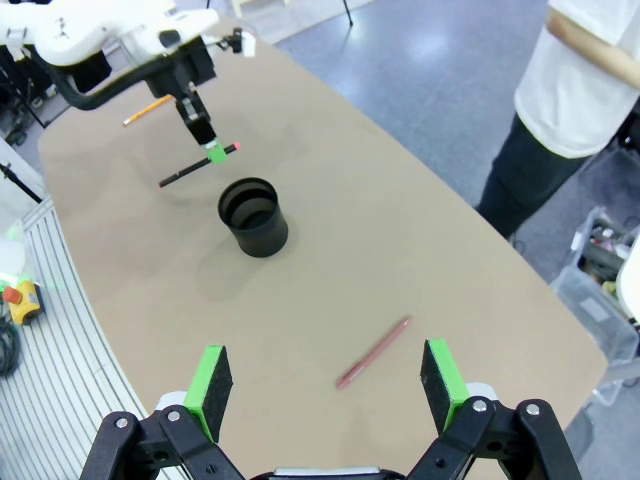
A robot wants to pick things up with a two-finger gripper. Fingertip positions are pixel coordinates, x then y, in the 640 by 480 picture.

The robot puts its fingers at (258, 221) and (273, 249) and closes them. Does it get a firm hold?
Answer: Yes

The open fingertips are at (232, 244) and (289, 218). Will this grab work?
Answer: Yes

